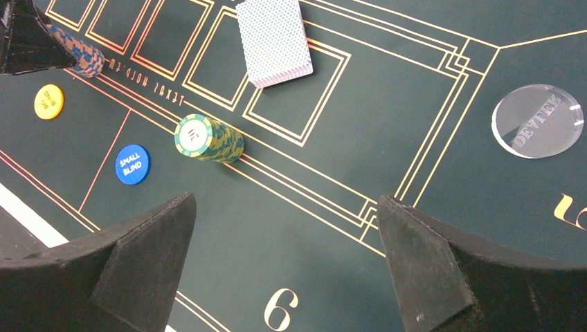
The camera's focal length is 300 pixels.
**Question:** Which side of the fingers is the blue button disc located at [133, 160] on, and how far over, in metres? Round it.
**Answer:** 0.19 metres left

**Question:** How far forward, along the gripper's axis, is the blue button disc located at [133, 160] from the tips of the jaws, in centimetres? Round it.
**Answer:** Around 16 centimetres

